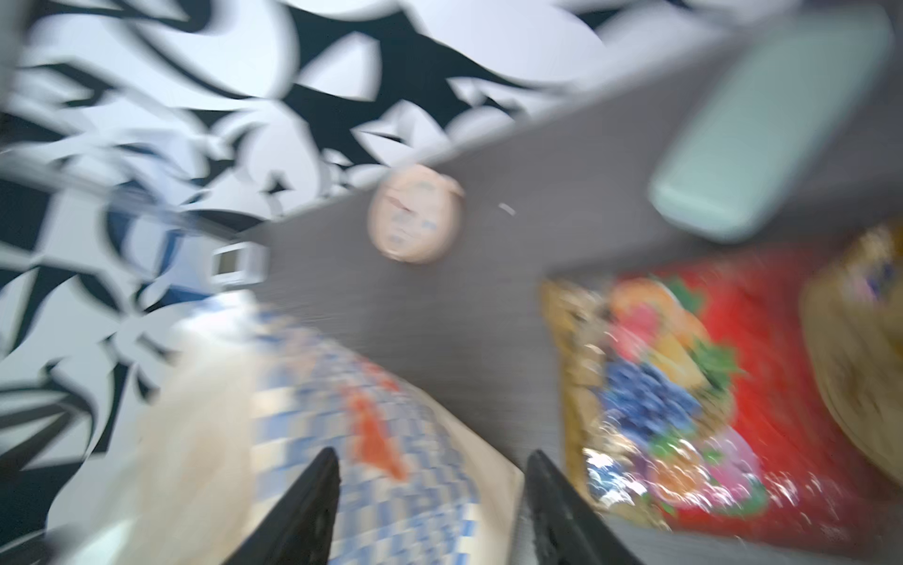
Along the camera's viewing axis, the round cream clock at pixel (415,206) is 44.5 cm out.
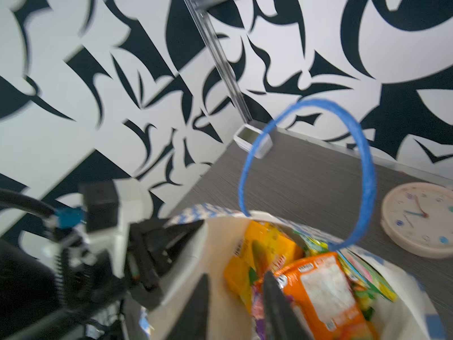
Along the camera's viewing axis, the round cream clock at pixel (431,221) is 33.7 cm out.
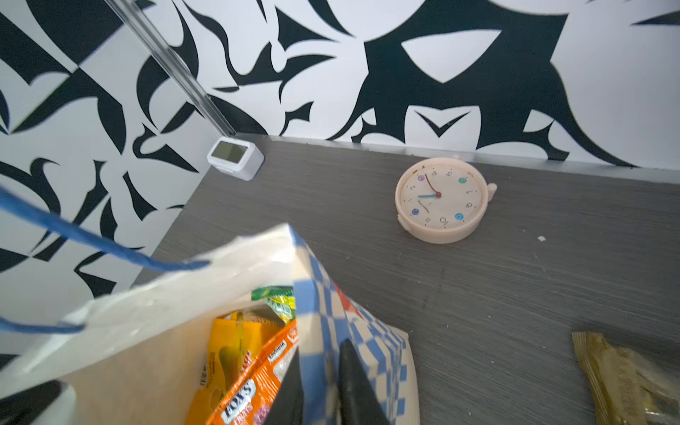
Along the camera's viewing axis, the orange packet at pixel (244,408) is 21.4 cm out.
